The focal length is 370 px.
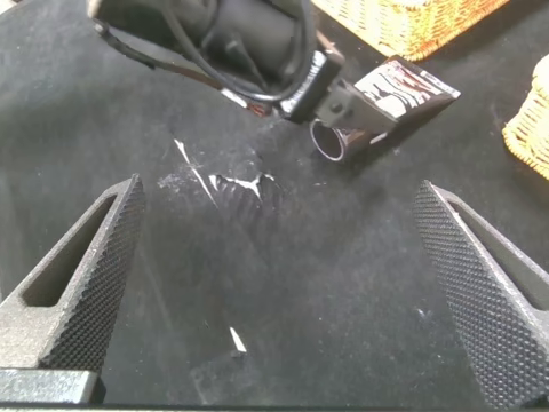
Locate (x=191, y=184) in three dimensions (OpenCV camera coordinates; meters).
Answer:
(-0.082, -0.021, 0.360)

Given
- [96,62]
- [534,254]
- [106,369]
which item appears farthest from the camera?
[96,62]

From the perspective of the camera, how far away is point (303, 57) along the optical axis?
0.741 feet

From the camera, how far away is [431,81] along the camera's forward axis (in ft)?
1.146

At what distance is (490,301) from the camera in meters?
0.088

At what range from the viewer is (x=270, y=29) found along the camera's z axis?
22.6 cm

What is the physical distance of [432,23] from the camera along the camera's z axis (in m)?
0.350

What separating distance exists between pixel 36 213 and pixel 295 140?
28.7cm

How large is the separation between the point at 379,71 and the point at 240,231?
194 millimetres

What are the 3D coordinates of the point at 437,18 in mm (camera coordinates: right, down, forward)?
(148, -171, 349)

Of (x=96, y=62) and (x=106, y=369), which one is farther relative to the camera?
(x=96, y=62)

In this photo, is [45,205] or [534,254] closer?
[534,254]

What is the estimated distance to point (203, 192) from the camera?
1.160 feet

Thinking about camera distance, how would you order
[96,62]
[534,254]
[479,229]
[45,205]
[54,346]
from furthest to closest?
[96,62], [45,205], [534,254], [479,229], [54,346]

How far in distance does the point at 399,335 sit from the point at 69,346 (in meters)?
0.236

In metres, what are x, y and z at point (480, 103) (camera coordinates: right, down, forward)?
(0.181, -0.090, 0.337)

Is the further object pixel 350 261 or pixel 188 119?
pixel 188 119

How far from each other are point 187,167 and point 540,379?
33.7 cm

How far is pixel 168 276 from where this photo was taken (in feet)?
1.052

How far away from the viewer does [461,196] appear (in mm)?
303

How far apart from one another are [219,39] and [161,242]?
0.626 feet

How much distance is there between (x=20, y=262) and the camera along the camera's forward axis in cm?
35.9

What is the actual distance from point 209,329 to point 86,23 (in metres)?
0.496
